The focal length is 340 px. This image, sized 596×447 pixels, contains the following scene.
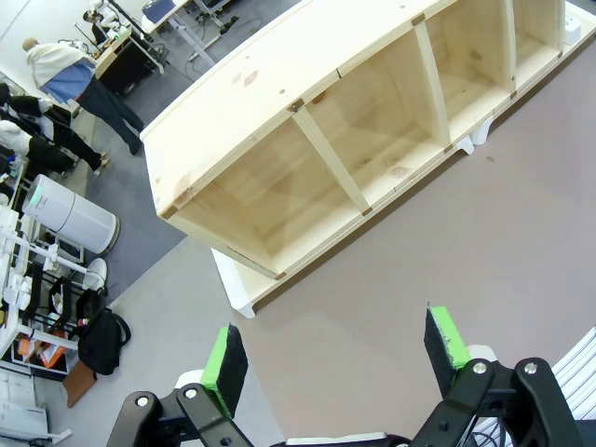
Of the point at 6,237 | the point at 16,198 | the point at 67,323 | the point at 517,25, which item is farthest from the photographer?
the point at 16,198

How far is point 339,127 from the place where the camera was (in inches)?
25.20

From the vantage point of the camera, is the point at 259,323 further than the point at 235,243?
Yes

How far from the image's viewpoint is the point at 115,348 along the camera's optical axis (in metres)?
1.913

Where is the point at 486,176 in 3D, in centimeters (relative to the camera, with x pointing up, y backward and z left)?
(9.5, -54.9, -34.7)

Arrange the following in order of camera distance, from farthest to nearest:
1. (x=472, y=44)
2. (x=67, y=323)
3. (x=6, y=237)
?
(x=67, y=323) > (x=6, y=237) > (x=472, y=44)

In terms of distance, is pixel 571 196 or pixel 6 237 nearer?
pixel 571 196

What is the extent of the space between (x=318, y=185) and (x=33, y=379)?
146.45 inches

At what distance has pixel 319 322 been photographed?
23.32 inches

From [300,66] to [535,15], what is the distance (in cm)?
56.5

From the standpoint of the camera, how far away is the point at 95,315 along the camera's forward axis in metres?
2.016

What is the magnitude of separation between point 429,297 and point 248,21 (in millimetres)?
3479

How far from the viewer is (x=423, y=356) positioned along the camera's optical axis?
0.487m

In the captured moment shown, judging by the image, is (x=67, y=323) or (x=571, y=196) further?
(x=67, y=323)

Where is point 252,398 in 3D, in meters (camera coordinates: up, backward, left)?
(-0.800, -1.448, 0.211)

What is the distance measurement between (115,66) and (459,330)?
422.0 centimetres

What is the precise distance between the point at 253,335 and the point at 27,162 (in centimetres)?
303.4

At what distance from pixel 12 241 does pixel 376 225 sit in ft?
7.466

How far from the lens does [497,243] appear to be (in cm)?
49.8

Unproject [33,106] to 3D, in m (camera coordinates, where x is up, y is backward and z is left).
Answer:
(1.082, -2.199, 2.343)

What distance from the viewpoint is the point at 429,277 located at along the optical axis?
0.533m

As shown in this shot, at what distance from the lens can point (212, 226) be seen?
0.468m

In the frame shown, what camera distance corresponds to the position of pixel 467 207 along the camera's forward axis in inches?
21.59
